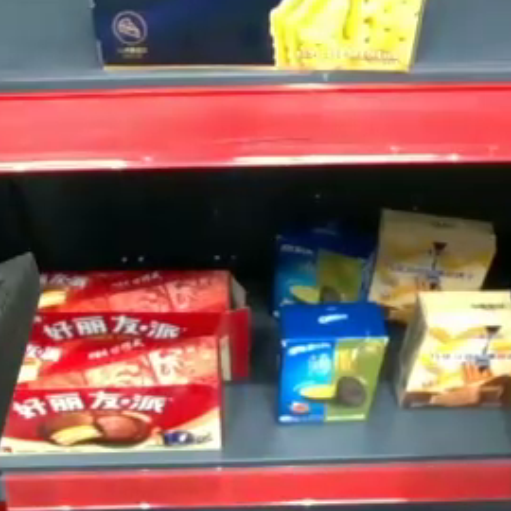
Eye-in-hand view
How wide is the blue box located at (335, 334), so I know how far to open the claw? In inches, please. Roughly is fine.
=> Around 4 in
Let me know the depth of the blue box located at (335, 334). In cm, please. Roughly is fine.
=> Around 57 cm
